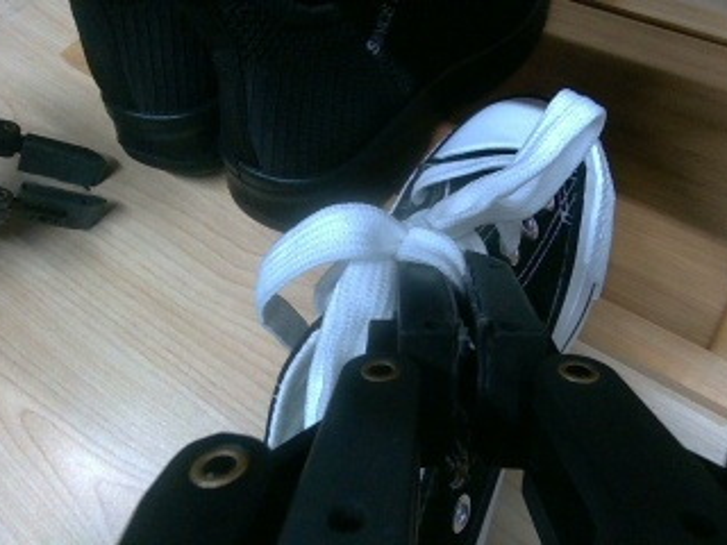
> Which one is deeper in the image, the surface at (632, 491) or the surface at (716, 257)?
It would be the surface at (716, 257).
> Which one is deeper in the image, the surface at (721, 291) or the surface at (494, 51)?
It would be the surface at (494, 51).
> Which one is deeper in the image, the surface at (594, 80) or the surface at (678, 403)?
It would be the surface at (594, 80).
